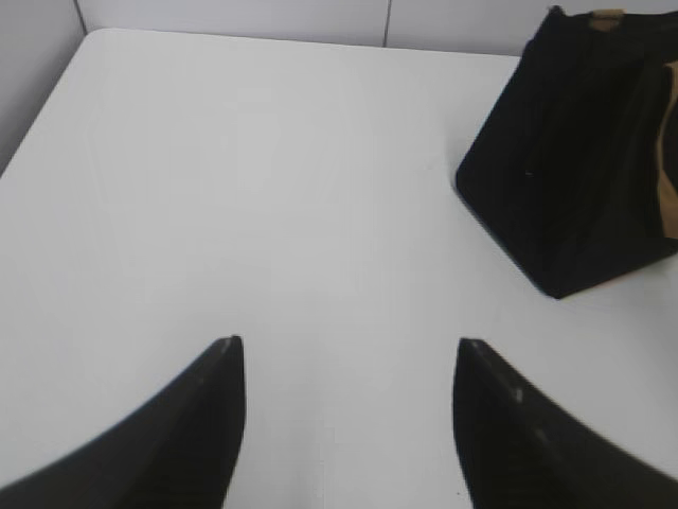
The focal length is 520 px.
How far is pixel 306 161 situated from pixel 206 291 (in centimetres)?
17.8

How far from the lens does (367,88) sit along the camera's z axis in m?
0.62

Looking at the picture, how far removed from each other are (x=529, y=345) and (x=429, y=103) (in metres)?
0.32

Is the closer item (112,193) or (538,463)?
(538,463)

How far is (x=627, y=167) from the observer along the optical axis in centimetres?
35.9

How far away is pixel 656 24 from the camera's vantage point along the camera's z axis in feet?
1.24

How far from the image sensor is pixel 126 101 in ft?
1.85

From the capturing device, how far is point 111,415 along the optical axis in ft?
1.13

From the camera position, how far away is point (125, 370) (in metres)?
0.36

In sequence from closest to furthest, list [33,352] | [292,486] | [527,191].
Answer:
[292,486], [33,352], [527,191]

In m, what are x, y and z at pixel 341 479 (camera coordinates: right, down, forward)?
(0.002, 0.152, 0.329)

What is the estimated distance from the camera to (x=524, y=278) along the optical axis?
0.45 metres

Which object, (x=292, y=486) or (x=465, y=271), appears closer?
(x=292, y=486)

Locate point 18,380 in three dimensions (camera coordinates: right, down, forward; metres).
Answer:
(-0.215, 0.096, 0.353)

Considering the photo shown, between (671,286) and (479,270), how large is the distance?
167 mm

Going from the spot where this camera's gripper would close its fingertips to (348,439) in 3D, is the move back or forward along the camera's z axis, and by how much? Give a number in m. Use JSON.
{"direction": "forward", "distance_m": 0.225}

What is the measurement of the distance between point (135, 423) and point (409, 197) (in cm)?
43.7

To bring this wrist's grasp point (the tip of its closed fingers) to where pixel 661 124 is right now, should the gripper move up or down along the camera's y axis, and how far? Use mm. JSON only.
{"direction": "up", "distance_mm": 106}

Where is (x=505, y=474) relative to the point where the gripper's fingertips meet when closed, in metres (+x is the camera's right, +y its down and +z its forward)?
(0.026, 0.008, -0.032)

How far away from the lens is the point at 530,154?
16.66 inches

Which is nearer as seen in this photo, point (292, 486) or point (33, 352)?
point (292, 486)

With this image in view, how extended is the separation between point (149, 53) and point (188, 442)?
63.7 centimetres

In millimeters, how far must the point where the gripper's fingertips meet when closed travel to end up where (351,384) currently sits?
262

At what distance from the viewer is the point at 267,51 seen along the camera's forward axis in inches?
25.84

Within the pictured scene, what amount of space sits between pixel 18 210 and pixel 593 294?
49.4cm

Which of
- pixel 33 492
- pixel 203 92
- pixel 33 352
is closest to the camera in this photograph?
pixel 33 492

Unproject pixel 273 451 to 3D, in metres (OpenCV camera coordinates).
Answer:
(-0.042, 0.138, 0.337)
